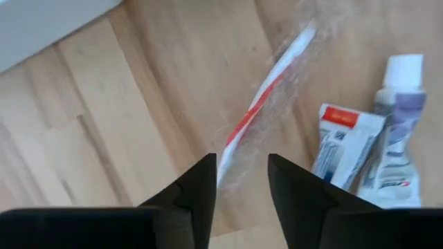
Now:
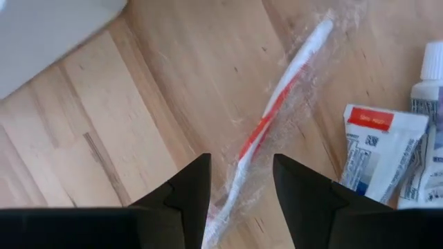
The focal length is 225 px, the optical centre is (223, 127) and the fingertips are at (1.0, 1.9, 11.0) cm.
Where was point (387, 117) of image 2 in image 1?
[354, 117]
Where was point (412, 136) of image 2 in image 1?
[371, 133]
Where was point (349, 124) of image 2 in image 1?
[322, 120]
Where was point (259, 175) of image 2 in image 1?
[242, 161]
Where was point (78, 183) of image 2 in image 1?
[69, 164]
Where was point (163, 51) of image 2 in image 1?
[160, 42]
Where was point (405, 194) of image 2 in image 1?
[364, 183]
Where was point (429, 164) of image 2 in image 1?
[384, 158]
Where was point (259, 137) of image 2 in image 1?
[244, 127]
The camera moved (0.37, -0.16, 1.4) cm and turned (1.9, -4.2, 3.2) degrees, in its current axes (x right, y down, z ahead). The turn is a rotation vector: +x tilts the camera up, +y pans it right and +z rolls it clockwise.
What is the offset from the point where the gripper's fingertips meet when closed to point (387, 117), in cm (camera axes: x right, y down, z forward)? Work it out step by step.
Same point in image 1: (354, 117)
Lens distortion: small
Without the rotation = (354, 117) rotated by (-1.9, 4.2, -3.2) degrees = (376, 116)
Disparity in x = 376 - 387 = -11 px
Pixels from centre = 376 - 223 = 153 px
Depth = (focal length · move right - pixels from centre · move ahead) / disparity = (225 · 0.37 - 153 · 1.4) / (-11) = (83.25 - 214.2) / (-11) = -130.95 / (-11) = 11.9 cm
Right of the camera = (x - centre x) · depth / focal length = (387 - 223) · 11.9 / 225 = 8.7 cm
Down from the camera = (y - centre y) · depth / focal length = (117 - 127) · 11.9 / 225 = -0.5 cm
From the fingertips = (right, down, depth) - fingertips = (8.7, -0.5, 11.9) - (1.0, 1.9, 11.0) = (7.7, -2.4, 0.9) cm
Between the fingers? no
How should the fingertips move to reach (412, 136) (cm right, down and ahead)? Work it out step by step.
Same point in image 1: (371, 133)
Lens distortion: small
Without the rotation = (371, 133) rotated by (-1.9, 4.2, -3.2) degrees = (396, 132)
Disparity in x = 396 - 412 = -16 px
Pixels from centre = 396 - 223 = 173 px
Depth = (focal length · move right - pixels from centre · move ahead) / disparity = (225 · 0.37 - 173 · 1.4) / (-16) = (83.25 - 242.2) / (-16) = -158.95 / (-16) = 9.9 cm
Right of the camera = (x - centre x) · depth / focal length = (412 - 223) · 9.9 / 225 = 8.3 cm
Down from the camera = (y - centre y) · depth / focal length = (136 - 127) · 9.9 / 225 = 0.4 cm
From the fingertips = (right, down, depth) - fingertips = (8.3, 0.4, 9.9) - (1.0, 1.9, 11.0) = (7.3, -1.5, -1.1) cm
Between the fingers? no
